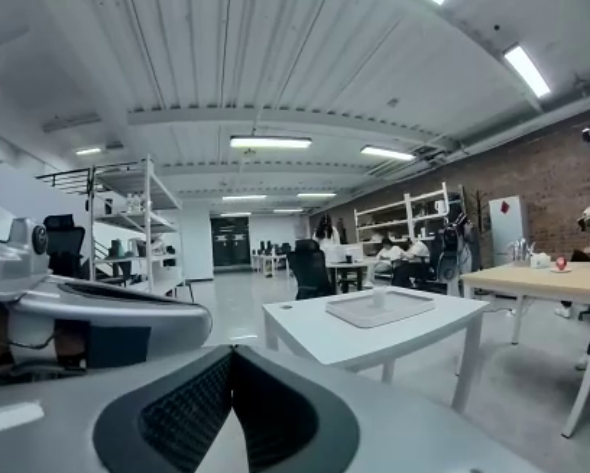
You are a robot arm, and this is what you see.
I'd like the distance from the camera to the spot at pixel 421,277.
259.9 centimetres
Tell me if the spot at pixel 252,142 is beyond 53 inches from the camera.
yep
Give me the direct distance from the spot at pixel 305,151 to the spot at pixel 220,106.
139.9 centimetres
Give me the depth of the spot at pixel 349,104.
188.4 centimetres
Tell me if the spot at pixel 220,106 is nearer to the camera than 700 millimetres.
nope
